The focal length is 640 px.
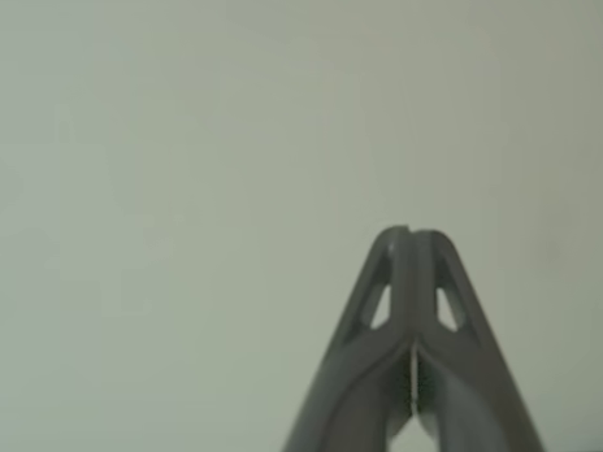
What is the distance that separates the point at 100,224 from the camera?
2.329 ft

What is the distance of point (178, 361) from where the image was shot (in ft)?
2.656

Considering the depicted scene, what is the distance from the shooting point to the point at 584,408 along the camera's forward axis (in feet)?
2.796

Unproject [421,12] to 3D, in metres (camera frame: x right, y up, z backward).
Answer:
(0.114, 0.203, -0.589)

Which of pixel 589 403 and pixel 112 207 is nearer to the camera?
pixel 112 207

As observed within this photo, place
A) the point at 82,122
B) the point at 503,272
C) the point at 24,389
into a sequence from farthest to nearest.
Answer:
the point at 24,389 > the point at 503,272 > the point at 82,122

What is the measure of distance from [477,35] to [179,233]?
37.6 cm

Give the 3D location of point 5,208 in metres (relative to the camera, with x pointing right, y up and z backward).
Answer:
(-0.301, 0.019, -0.702)

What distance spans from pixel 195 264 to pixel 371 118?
25.7 cm

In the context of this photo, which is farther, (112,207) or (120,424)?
(120,424)

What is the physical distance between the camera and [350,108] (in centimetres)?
64.2

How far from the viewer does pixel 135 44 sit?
0.613 meters

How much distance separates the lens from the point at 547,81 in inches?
24.30

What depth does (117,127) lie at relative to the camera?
655 millimetres

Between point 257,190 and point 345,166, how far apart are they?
3.77 inches

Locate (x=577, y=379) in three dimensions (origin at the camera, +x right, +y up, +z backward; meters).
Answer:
(0.370, -0.209, -0.825)

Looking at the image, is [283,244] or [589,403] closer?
[283,244]

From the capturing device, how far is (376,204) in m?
0.697

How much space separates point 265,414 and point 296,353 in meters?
0.110

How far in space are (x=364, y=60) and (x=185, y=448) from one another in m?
0.575

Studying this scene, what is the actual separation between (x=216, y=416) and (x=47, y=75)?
468 millimetres

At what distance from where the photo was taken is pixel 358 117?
64.6 cm

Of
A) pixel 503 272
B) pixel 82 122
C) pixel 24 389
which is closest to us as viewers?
pixel 82 122
